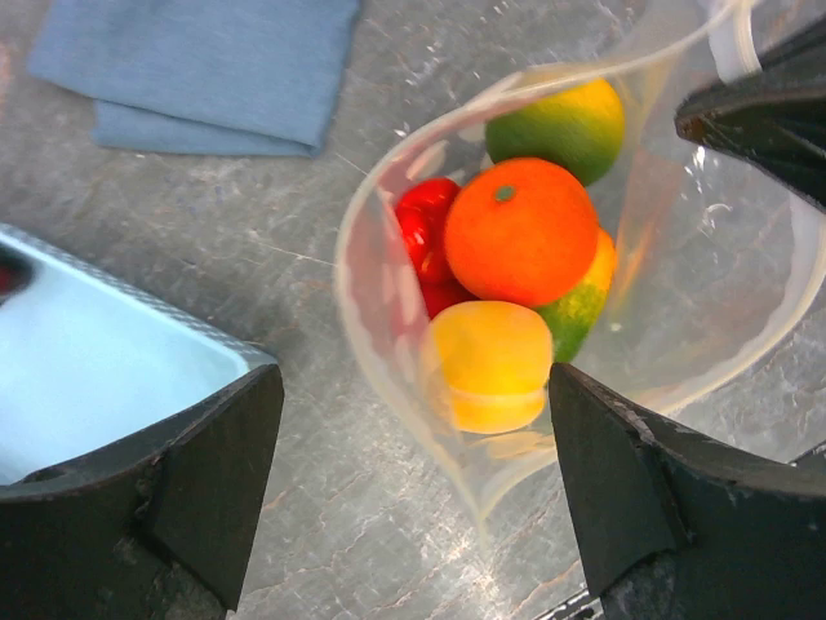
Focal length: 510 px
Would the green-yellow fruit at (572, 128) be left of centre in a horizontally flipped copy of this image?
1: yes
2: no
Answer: 1
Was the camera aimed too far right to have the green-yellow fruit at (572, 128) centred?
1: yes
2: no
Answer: 2
